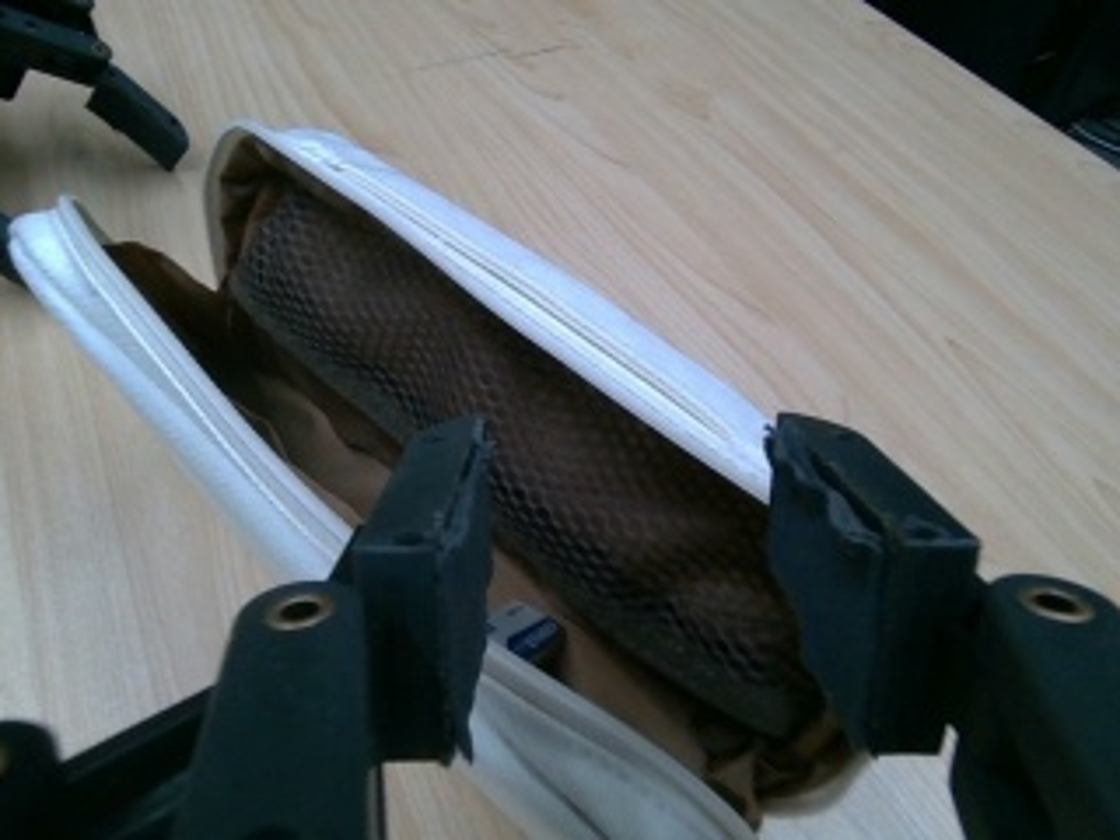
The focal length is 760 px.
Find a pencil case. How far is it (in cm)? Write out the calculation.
Pixel: (383, 323)
Edges: (210, 175), (803, 789)
Size in pixels = √((803 - 210)² + (789 - 175)²) = 854 px
Physical size ≈ 21.7 cm
Depth = focal length · physical size / size in pixels = 760 · 21.7 / 854 = 19.3 cm
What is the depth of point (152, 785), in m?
0.06
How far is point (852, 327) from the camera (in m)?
0.31
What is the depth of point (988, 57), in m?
1.37
